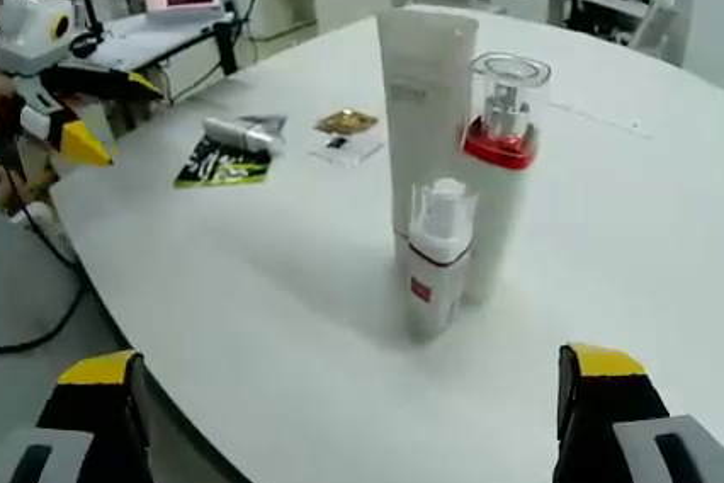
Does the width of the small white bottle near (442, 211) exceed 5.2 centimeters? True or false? false
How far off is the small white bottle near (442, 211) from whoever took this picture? Around 0.166 meters.
